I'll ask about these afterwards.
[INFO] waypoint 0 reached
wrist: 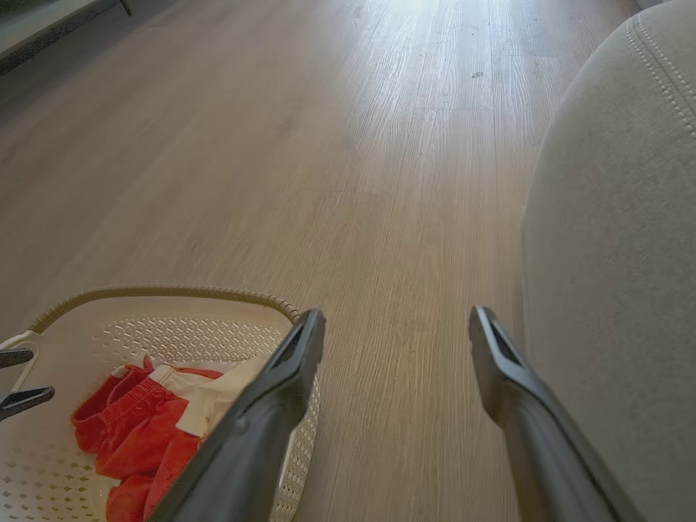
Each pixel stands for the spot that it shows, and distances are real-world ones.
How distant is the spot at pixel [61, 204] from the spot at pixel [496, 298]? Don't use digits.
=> eighty-five centimetres
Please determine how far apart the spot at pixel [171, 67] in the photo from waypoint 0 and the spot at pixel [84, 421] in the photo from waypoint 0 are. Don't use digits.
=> one hundred seven centimetres
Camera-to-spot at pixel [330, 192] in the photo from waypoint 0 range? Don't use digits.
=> sixty-seven centimetres
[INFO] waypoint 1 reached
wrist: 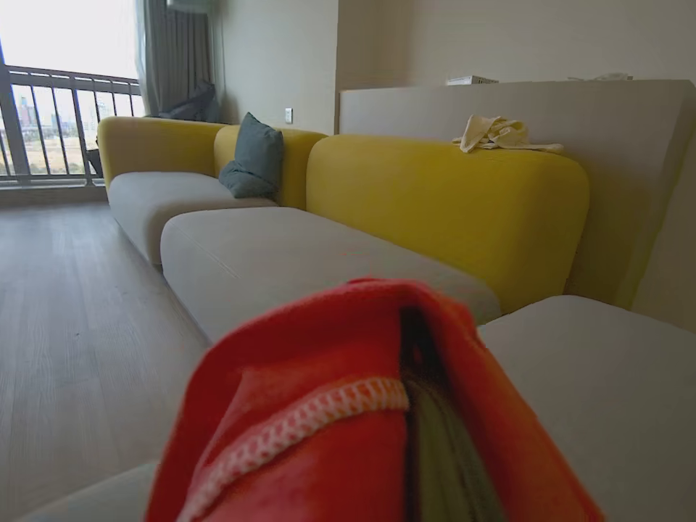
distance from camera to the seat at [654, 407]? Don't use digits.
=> forty-two centimetres
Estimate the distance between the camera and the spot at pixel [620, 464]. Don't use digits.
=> thirty-four centimetres
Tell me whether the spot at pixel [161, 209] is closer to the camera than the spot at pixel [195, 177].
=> yes
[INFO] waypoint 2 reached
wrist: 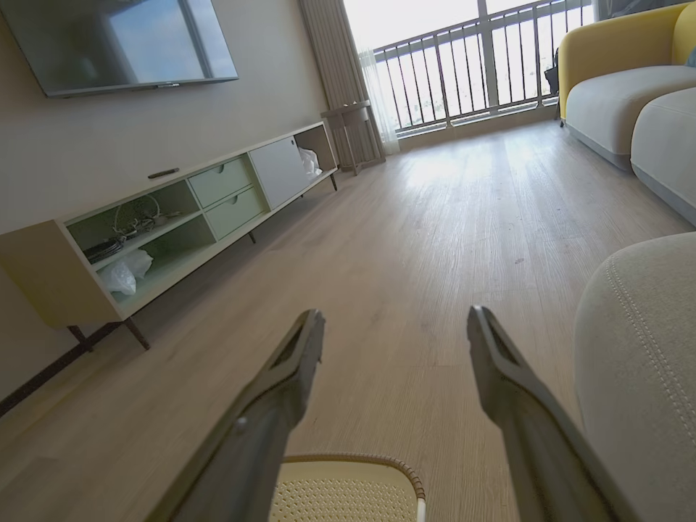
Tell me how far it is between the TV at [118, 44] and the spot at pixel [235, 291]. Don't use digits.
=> one hundred thirteen centimetres
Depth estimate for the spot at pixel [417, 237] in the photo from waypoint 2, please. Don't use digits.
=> one hundred forty-eight centimetres
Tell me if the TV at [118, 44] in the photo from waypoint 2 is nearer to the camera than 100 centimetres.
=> no
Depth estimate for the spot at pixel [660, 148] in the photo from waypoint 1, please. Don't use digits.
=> seventy-two centimetres
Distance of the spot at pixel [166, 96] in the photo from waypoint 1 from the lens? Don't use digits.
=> two hundred eighty-three centimetres
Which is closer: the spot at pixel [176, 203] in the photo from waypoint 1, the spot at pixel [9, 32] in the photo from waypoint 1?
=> the spot at pixel [176, 203] in the photo from waypoint 1
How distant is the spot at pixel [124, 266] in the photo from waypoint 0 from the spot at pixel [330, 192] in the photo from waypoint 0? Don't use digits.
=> thirty-six centimetres
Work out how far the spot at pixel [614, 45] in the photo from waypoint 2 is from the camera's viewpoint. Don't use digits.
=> one hundred eighty-six centimetres
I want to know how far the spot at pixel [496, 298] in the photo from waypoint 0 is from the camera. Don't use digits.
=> forty-eight centimetres
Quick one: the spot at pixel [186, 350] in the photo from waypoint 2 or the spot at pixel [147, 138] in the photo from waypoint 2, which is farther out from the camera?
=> the spot at pixel [147, 138] in the photo from waypoint 2
